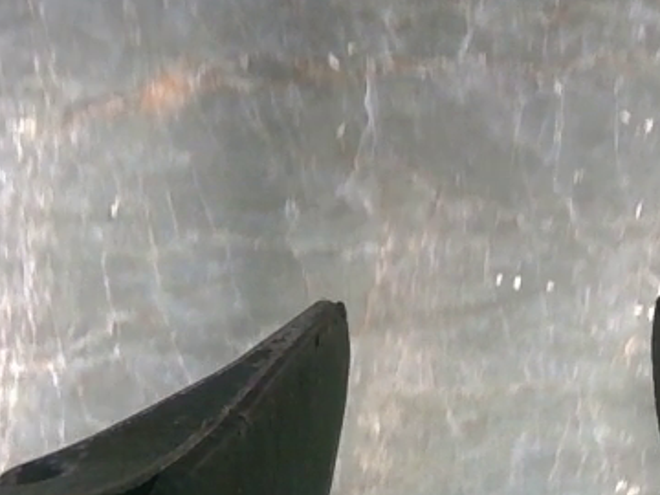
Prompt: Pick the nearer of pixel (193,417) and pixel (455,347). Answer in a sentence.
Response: Pixel (193,417) is in front.

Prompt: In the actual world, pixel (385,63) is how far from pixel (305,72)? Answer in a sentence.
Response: They're about 2.6 centimeters apart.

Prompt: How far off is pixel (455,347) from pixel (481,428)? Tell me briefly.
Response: About 3.5 centimeters.

